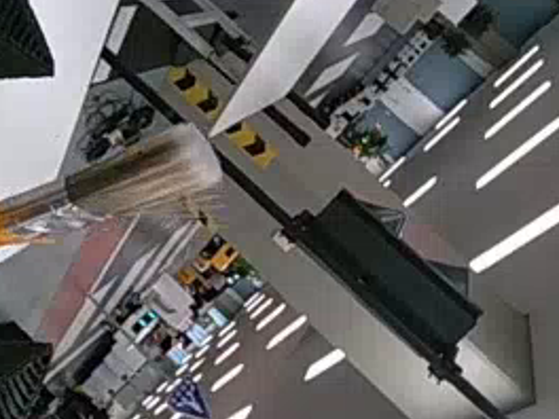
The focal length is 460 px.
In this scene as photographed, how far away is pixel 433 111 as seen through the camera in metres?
12.92

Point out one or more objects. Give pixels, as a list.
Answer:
- brush (94, 191)

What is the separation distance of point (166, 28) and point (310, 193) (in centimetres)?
120.9

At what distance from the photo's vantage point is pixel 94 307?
261.28 inches

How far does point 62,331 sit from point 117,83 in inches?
195.40

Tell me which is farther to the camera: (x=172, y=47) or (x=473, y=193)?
(x=473, y=193)

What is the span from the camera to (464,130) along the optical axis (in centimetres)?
1055.8

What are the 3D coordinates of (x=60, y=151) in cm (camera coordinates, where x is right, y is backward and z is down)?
(-34.6, -68.9, -9.2)

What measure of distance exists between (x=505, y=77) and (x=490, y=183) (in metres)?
6.48

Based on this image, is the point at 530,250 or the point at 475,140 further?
the point at 475,140

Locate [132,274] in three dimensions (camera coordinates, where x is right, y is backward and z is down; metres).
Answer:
(-2.367, -7.140, 1.038)

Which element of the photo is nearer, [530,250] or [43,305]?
[530,250]

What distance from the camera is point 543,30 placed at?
12.02 meters

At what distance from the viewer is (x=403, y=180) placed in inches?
443.33

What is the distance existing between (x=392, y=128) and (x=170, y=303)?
777.6 cm

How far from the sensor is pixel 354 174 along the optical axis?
304.7 cm

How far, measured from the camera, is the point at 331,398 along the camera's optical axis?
497.9cm

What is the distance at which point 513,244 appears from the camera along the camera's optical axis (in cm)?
424.8
